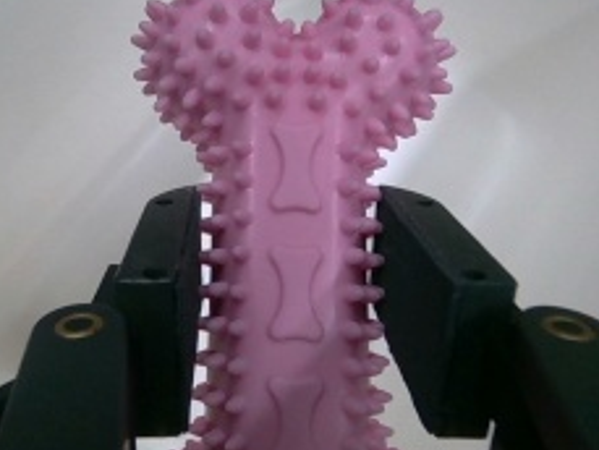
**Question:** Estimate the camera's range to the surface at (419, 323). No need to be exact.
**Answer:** approx. 0.08m

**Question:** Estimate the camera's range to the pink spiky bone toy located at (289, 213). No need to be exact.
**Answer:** approx. 0.08m

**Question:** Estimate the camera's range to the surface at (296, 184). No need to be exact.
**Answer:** approx. 0.08m

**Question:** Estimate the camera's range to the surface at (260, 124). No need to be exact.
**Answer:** approx. 0.08m

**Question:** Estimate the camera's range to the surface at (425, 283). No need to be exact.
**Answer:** approx. 0.08m

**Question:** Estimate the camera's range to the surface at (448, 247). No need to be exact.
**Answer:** approx. 0.08m

